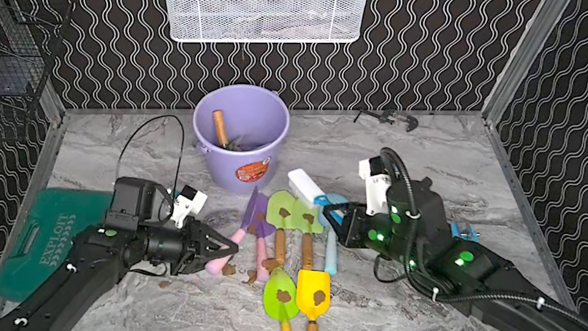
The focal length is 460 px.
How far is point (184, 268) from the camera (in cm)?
74.1
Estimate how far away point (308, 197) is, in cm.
82.0
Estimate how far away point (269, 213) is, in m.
1.012
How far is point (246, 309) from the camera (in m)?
0.896
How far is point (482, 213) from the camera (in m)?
1.038
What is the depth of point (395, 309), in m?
0.901
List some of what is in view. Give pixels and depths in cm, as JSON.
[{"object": "lime front trowel wooden handle", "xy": [219, 122], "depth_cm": 104.0}, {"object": "green plastic tool case", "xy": [49, 234], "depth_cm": 94.0}, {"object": "yellow square trowel", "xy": [313, 286], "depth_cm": 91.5}]
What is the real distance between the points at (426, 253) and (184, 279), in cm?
51.8
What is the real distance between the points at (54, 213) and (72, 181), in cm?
12.7
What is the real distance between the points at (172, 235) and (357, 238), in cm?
28.9
